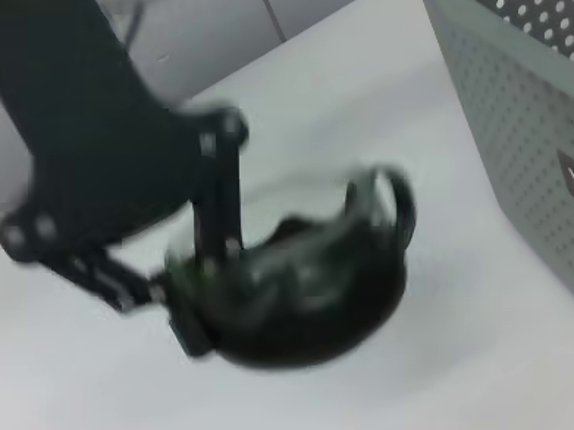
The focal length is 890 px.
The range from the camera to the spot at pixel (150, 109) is 12.4 in.
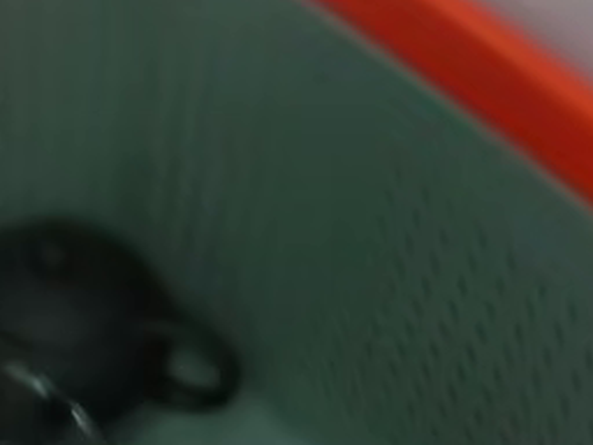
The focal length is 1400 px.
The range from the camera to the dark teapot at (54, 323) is 16.8 in.
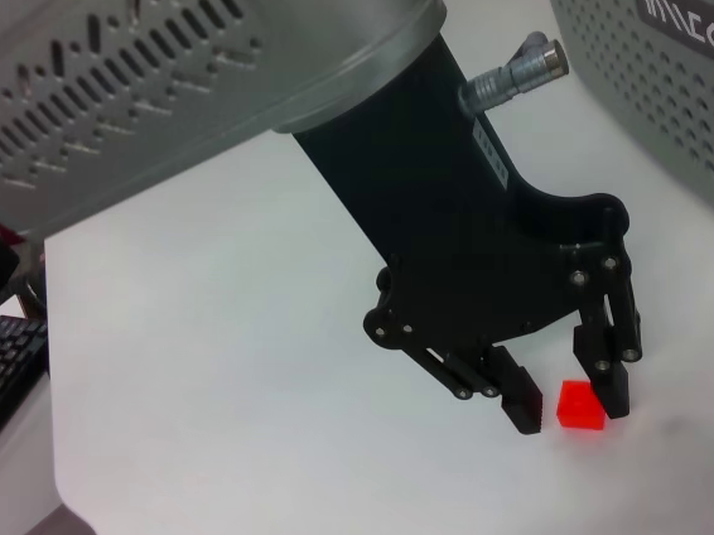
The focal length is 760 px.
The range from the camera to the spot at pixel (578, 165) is 14.7 in.
